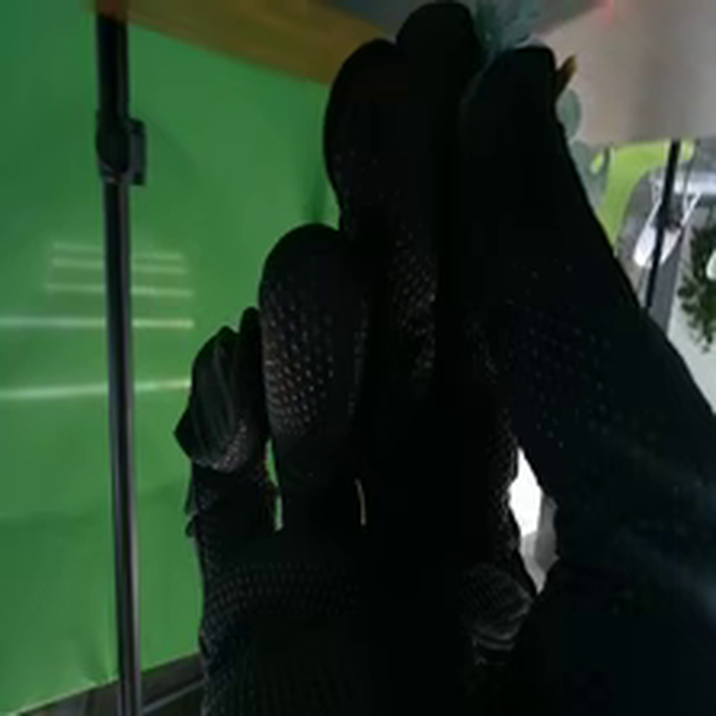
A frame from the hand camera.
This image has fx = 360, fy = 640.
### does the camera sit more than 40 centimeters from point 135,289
yes

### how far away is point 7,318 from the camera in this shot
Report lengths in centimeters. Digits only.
93.4

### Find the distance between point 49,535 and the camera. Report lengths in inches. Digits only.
41.0

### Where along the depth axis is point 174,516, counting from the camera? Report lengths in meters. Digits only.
1.177

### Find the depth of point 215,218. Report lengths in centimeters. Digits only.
109.4

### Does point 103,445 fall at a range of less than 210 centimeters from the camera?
yes

